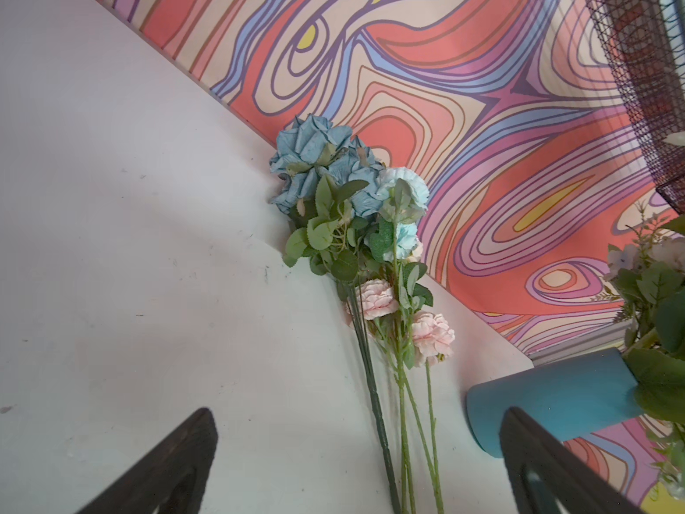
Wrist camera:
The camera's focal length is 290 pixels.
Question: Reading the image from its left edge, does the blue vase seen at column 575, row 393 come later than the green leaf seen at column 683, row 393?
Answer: no

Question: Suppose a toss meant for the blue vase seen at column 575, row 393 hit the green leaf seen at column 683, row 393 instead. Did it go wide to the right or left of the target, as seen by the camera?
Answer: right

